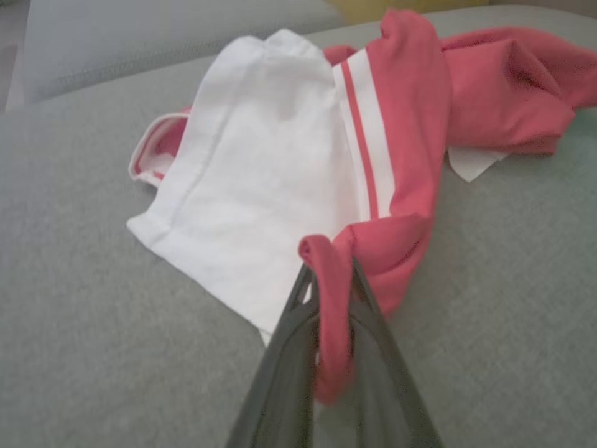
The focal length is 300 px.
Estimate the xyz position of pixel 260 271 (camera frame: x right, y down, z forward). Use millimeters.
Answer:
(-16, 20, 128)

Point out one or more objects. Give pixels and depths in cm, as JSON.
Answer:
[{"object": "red hem", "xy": [330, 293], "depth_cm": 7.8}]

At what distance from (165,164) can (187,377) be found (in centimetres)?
10.8

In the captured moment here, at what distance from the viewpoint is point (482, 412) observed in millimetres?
98

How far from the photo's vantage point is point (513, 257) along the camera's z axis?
133 mm

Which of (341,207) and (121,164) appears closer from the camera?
(341,207)

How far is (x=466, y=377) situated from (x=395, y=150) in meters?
0.10

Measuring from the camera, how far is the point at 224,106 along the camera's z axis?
145mm

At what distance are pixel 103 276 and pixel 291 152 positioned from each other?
99 millimetres

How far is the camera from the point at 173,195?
15.1 cm

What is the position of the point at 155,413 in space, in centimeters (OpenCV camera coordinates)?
(-4.8, 6.4, 10.4)

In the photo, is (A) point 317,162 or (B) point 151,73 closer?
(A) point 317,162

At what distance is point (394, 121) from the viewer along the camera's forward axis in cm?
13.5

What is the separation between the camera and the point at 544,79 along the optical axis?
16.2cm

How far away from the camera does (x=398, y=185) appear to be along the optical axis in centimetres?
12.5

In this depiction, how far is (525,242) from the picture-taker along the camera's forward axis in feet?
0.45

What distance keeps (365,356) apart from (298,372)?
15 mm

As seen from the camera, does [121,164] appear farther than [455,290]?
Yes
